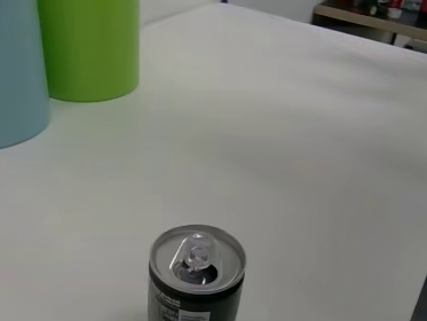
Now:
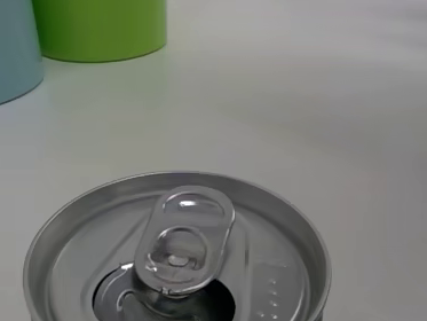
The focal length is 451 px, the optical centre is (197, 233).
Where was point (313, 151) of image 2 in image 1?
[248, 179]
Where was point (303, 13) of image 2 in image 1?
[243, 52]
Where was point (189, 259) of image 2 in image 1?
[201, 258]
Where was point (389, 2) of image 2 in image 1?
[310, 42]
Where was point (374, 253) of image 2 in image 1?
[282, 246]
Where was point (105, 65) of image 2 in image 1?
[96, 104]
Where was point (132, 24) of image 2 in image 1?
[116, 74]
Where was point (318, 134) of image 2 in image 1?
[252, 165]
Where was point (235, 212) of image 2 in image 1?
[215, 240]
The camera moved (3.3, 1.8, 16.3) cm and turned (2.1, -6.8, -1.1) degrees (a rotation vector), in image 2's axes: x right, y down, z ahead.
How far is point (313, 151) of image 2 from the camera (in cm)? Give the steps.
In image 1: (248, 179)
Lens distortion: small
Corrected for the turn = (248, 179) rotated by (-2.1, 6.8, 1.1) degrees = (304, 196)
Disparity in y = 196 − 151 = 45 px
Pixels from centre = 196 − 233 = -37 px
Depth = (focal length × move down − pixels from centre × move ahead) / disparity = (451 × 1.8 − (-37) × 16.3) / 45 = (811.8 − (-603.1)) / 45 = 1414.9 / 45 = 31.4 cm
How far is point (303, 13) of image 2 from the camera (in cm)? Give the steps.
In image 1: (243, 52)
Lens distortion: small
Corrected for the turn = (243, 52) rotated by (-2.1, 6.8, 1.1) degrees = (300, 69)
Disparity in y = 69 − 13 = 56 px
Pixels from centre = 69 − 233 = -164 px
Depth = (focal length × move down − pixels from centre × move ahead) / disparity = (451 × 1.8 − (-164) × 16.3) / 56 = (811.8 − (-2673.2)) / 56 = 3485 / 56 = 62.2 cm
